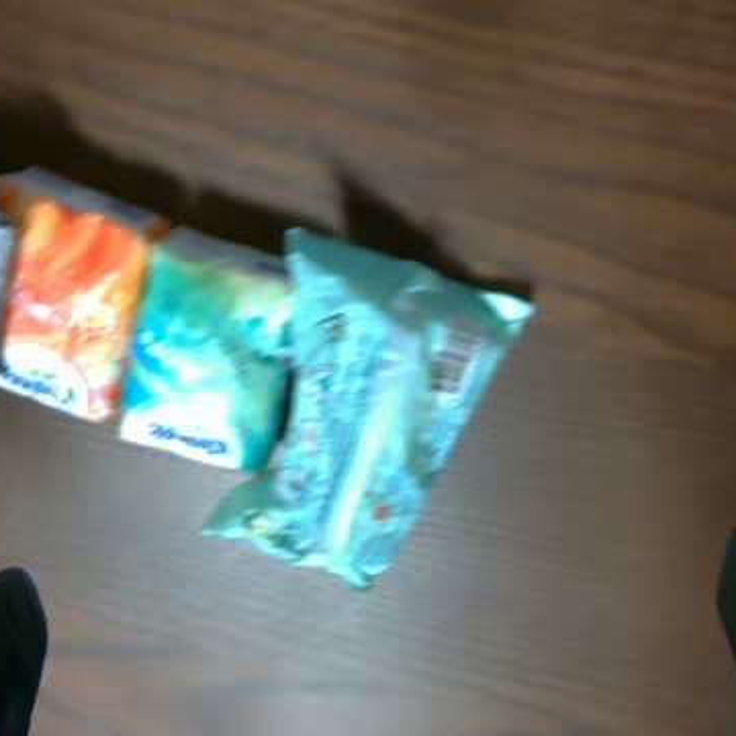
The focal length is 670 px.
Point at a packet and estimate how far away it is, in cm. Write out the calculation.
Pixel: (403, 336)
Opposite edges: (308, 562), (413, 263)
Size in pixels = √((413 − 308)² + (562 − 263)²) = 317 px
Actual size ≈ 10.3 cm
Depth = focal length × actual size / size in pixels = 670 × 10.3 / 317 = 21.8 cm
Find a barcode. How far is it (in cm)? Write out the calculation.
Pixel: (454, 358)
Opposite edges: (441, 393), (468, 329)
Size in pixels = √((468 − 441)² + (393 − 329)²) = 69 px
Actual size ≈ 2.3 cm
Depth = focal length × actual size / size in pixels = 670 × 2.3 / 69 = 22.3 cm
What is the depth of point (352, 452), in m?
0.21
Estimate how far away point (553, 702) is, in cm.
29.4
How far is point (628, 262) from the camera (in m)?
0.22
